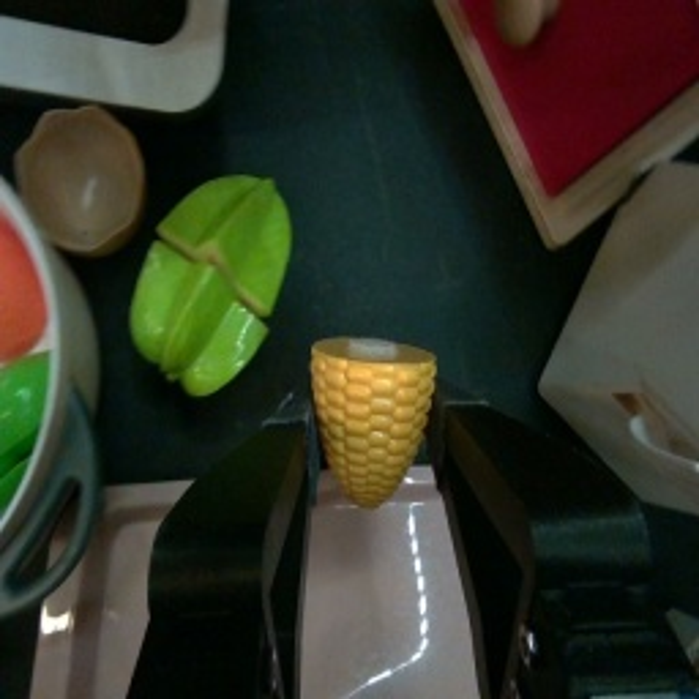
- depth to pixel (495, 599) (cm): 10.3
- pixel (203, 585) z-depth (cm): 7.1
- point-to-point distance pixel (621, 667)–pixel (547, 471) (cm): 2.7
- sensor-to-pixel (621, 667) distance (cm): 6.4
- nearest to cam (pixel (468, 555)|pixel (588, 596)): pixel (588, 596)
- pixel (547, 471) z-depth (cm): 8.4
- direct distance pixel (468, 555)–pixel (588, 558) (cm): 4.2
